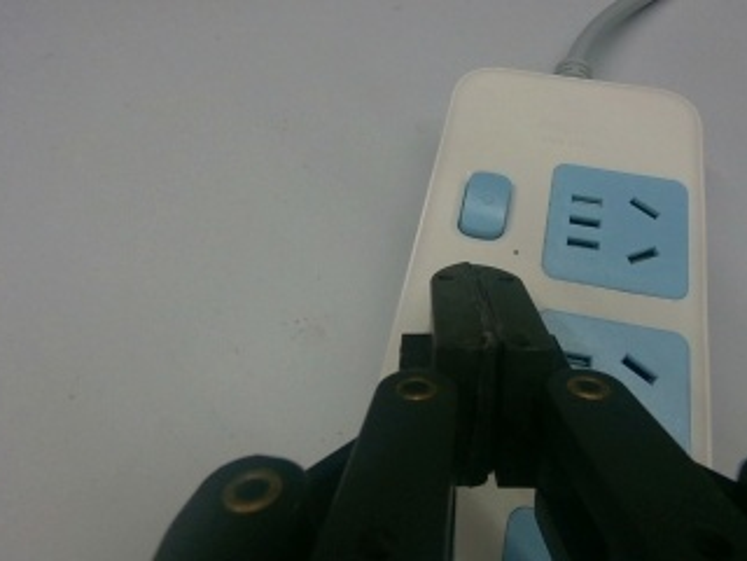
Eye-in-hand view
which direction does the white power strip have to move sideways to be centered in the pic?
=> left
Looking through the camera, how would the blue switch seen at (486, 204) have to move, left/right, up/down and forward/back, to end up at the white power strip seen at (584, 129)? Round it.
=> right by 3 cm, then up by 2 cm, then forward by 1 cm
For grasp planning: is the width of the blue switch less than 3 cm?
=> yes
